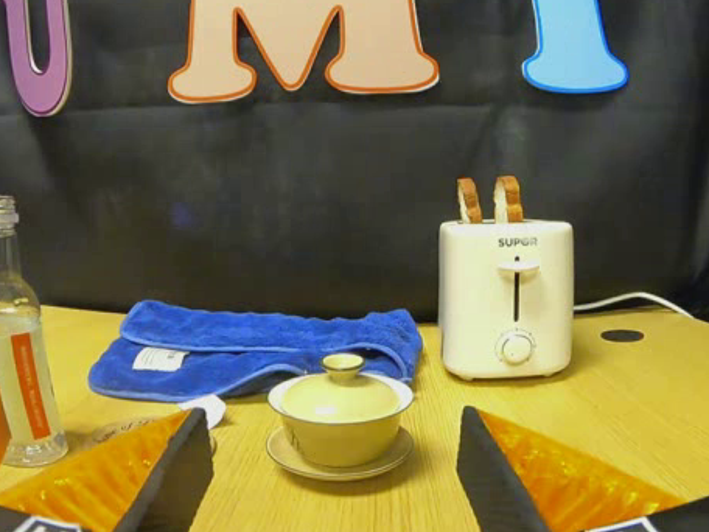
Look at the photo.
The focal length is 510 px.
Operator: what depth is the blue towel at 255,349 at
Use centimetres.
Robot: The depth is 48.6 centimetres.
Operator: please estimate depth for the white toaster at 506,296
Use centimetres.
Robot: It's 44.8 centimetres away.
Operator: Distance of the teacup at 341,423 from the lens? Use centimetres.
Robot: Maybe 27.6 centimetres.
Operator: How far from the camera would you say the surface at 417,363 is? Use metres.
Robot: Somewhere near 0.546 metres.
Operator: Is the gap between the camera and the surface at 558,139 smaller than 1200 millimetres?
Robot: yep
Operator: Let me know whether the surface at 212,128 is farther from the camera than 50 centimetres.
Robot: yep
